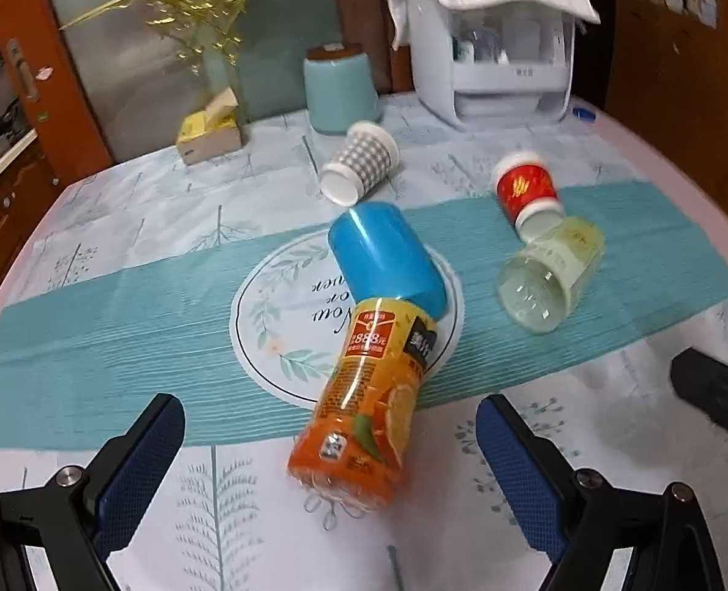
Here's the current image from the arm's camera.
Checking: how far is the blue cup near (384, 263) from my camera right now (centimeters)?

27.6 cm

What's the camera depth reading for the grey checked paper cup near (360, 162) (centimeters)?

38.8 cm

Could you estimate how far the red paper cup near (525, 193) is from the camera (centimeters)?

33.3 cm

I need the actual distance from the tissue box near (210, 134) to the light blue lidded canister near (341, 89), not the on-screen one. I need it in centimeters.

21.6 cm

How far into the scene is the orange juice-label cup near (360, 401), counting from the camera (centimeters)?

19.8 cm

